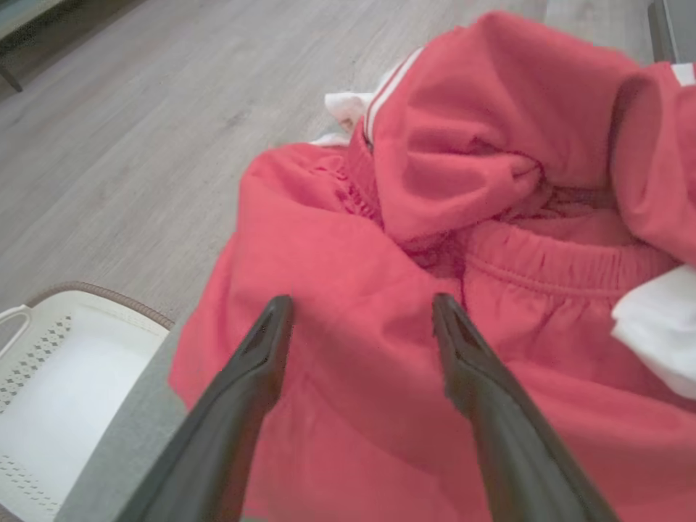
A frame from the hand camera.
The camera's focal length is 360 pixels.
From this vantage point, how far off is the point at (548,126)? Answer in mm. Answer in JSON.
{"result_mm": 119}
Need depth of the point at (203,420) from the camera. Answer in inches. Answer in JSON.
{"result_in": 2.6}
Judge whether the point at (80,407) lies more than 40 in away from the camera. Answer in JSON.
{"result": false}
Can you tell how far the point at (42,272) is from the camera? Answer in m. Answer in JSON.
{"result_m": 0.738}
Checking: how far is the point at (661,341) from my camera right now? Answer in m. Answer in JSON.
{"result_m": 0.096}
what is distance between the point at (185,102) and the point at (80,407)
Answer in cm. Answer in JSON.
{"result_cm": 85.5}
